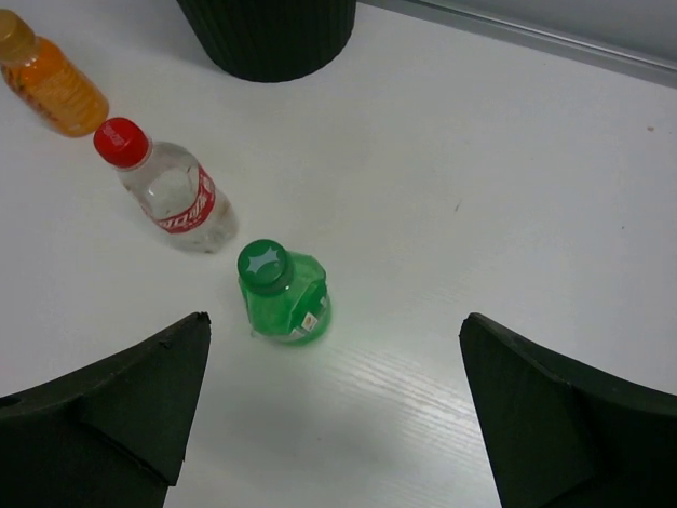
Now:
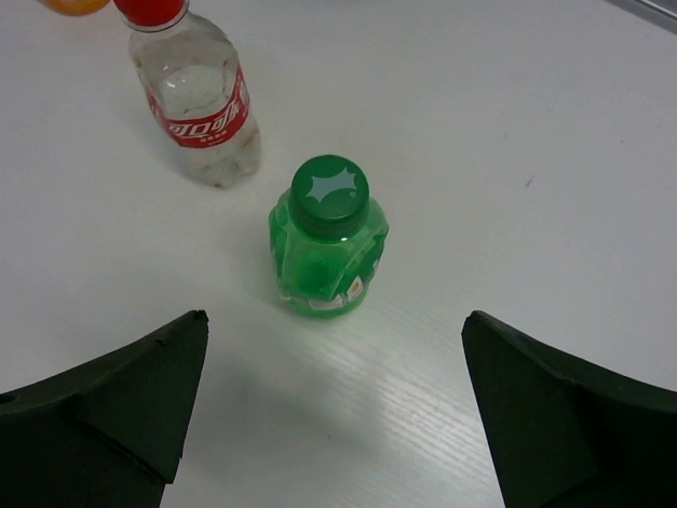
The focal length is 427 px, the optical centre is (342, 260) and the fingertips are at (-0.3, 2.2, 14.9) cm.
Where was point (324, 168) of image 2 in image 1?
[256, 249]
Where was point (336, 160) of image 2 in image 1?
[264, 242]
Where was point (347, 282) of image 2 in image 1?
[299, 319]
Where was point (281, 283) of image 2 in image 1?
[252, 326]
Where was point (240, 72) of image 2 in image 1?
[202, 171]
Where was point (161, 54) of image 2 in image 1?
[142, 178]
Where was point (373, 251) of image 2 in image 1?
[316, 292]
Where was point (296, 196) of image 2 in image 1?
[240, 271]
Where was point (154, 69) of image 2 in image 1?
[140, 189]
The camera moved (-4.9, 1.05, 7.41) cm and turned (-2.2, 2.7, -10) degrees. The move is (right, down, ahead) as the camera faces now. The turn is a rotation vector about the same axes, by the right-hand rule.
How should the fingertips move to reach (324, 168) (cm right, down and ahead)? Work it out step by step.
In image 1: (256, 249)
Lens distortion: small
Without the rotation = (256, 249) rotated by (2.2, -2.7, 10) degrees = (239, 216)
Disparity in x = 239 - 324 = -85 px
Pixels from centre = 239 - 342 = -103 px
Depth = (focal length * move right - pixels from centre * move ahead) / disparity = (427 * (-4.9) - (-103) * 7.41) / (-85) = (-2092.3 - (-763.23)) / (-85) = -1329.07 / (-85) = 15.6 cm
Right of the camera = (x - centre x) * depth / focal length = (324 - 342) * 15.6 / 427 = -0.7 cm
Down from the camera = (y - centre y) * depth / focal length = (168 - 260) * 15.6 / 427 = -3.4 cm
Offset = (right, down, depth) - fingertips = (-0.7, -3.4, 15.6) - (-0.3, 2.2, 14.9) = (-0.4, -5.6, 0.7) cm
Is that point where the fingertips would close? no
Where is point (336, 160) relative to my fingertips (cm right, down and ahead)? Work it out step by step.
In image 1: (264, 242)
Lens distortion: small
Without the rotation = (264, 242) rotated by (2.2, -2.7, 10) degrees = (249, 210)
Disparity in x = 249 - 336 = -87 px
Pixels from centre = 249 - 342 = -93 px
Depth = (focal length * move right - pixels from centre * move ahead) / disparity = (427 * (-4.9) - (-93) * 7.41) / (-87) = (-2092.3 - (-689.13)) / (-87) = -1403.17 / (-87) = 16.1 cm
Right of the camera = (x - centre x) * depth / focal length = (336 - 342) * 16.1 / 427 = -0.2 cm
Down from the camera = (y - centre y) * depth / focal length = (160 - 260) * 16.1 / 427 = -3.8 cm
Offset = (right, down, depth) - fingertips = (-0.2, -3.8, 16.1) - (-0.3, 2.2, 14.9) = (0.1, -6.0, 1.2) cm
Is that point where the fingertips would close? no
